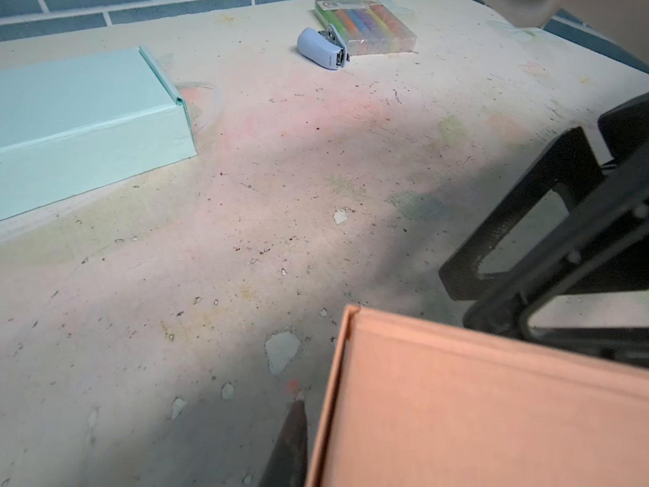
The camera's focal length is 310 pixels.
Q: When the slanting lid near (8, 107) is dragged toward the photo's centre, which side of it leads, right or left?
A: right
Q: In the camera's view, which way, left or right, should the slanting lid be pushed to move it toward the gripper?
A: right
